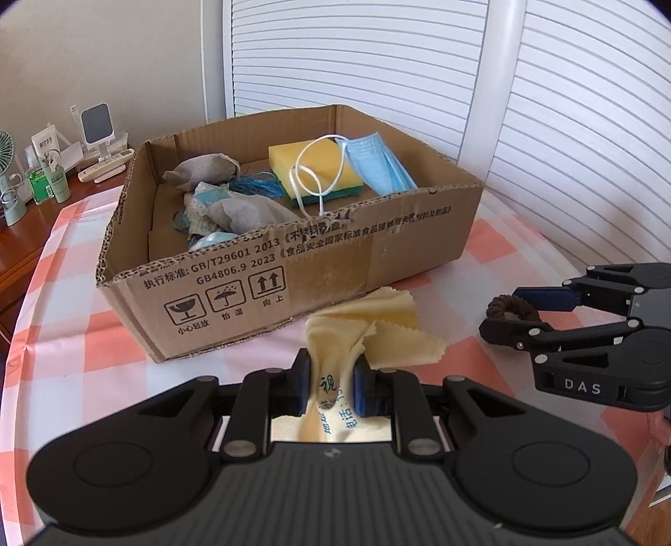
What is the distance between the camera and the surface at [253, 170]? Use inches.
About 13.3 inches.
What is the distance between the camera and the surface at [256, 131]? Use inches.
About 13.2 inches.
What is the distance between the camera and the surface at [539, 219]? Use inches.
About 14.5 inches.
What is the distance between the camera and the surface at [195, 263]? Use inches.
About 5.5 inches.
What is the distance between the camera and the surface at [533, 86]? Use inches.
About 10.9 inches.
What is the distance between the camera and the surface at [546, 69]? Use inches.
About 9.8 inches.
